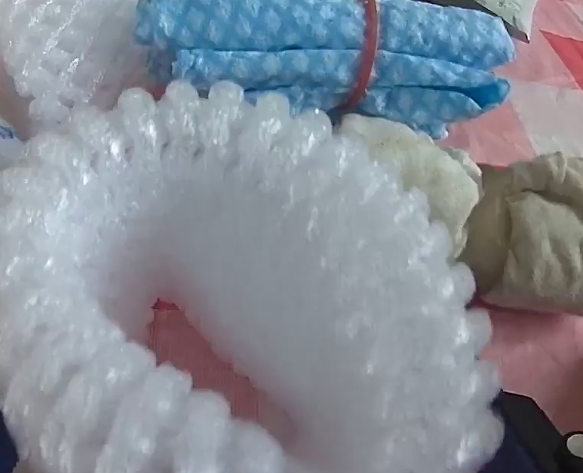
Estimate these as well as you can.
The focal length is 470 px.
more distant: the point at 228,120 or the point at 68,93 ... the point at 68,93
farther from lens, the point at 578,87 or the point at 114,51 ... the point at 578,87
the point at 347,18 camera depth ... 10.7 centimeters
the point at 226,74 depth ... 10.8 centimeters
